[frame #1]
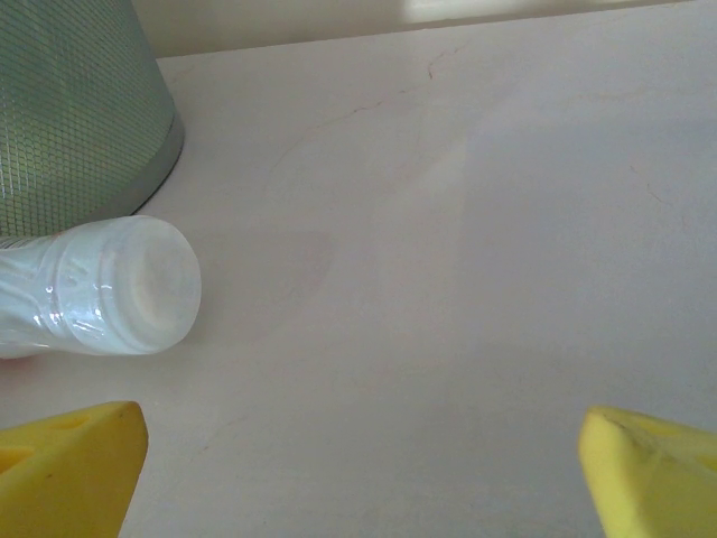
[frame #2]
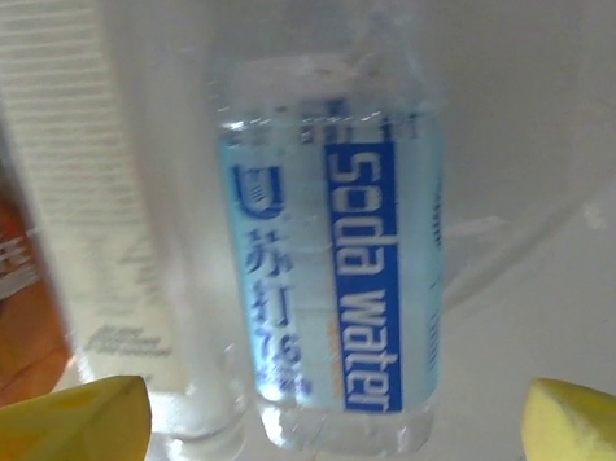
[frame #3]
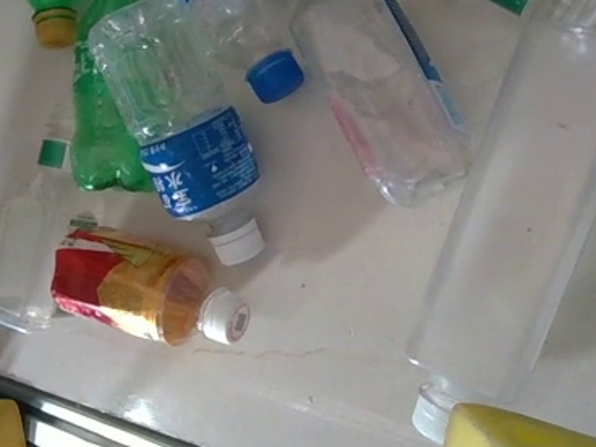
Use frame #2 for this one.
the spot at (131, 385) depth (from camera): 89 mm.
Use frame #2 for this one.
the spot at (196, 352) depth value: 150 mm.
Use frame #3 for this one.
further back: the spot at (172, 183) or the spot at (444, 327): The spot at (172, 183).
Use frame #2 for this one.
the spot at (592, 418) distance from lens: 74 mm.
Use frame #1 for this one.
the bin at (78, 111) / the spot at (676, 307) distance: 291 mm.
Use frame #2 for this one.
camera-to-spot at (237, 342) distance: 201 mm.
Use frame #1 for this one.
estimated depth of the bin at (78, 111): 221 mm.
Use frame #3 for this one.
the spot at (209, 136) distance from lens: 355 mm.
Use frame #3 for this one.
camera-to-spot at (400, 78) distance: 319 mm.
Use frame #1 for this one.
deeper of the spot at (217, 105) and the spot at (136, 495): The spot at (217, 105).
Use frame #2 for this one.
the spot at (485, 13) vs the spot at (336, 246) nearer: The spot at (336, 246).
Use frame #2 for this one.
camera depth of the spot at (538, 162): 157 mm.
